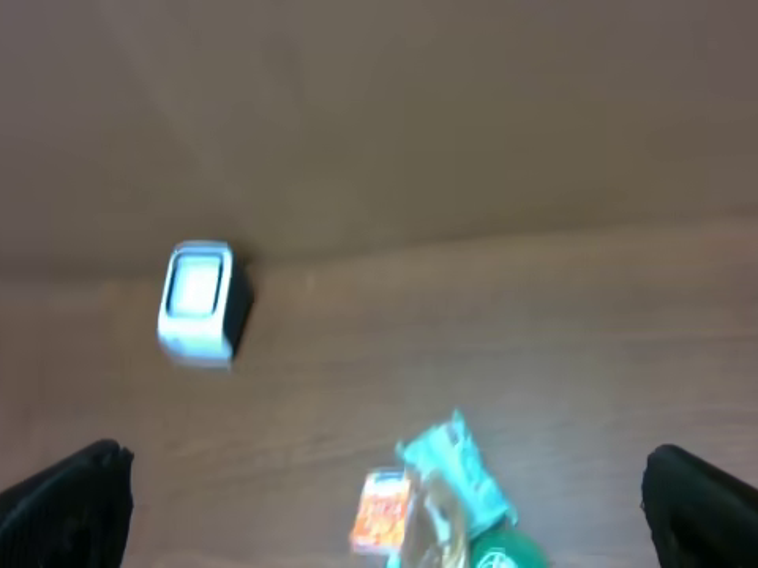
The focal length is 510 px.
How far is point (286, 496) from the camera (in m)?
0.533
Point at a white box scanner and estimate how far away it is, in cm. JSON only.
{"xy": [206, 291], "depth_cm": 61.2}
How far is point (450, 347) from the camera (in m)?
0.584
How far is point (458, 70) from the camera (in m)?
0.496
